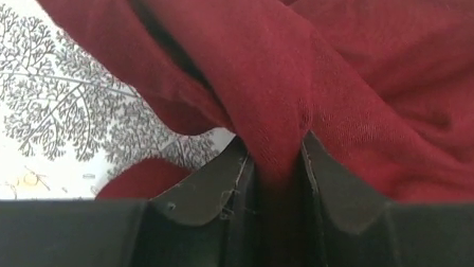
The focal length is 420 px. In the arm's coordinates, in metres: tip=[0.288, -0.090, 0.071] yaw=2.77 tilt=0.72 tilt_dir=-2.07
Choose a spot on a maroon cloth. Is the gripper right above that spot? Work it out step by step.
Maroon cloth: pixel (422, 33)
Spot straight below the gripper: (277, 132)
Offset right in the image ≈ 0.073 m
Offset up in the image ≈ 0.034 m
Image right, in the arm's axes = (cos(yaw), sin(yaw)) = (cos(2.77), sin(2.77)) = (-0.932, 0.363)
Image up, in the arm's axes = (-sin(yaw), cos(yaw)) = (-0.363, -0.932)
Move = offset right · image right + offset up · image up = 0.073 · (-0.932, 0.363) + 0.034 · (-0.363, -0.932) = (-0.080, -0.005) m
Goal = tip + move = (0.288, -0.090) + (-0.080, -0.005) = (0.208, -0.095) m
Distance to move = √((-0.080)² + (-0.005)²) = 0.080 m
Lined up (within 0.02 m)? 0.080 ≥ 0.02, so no
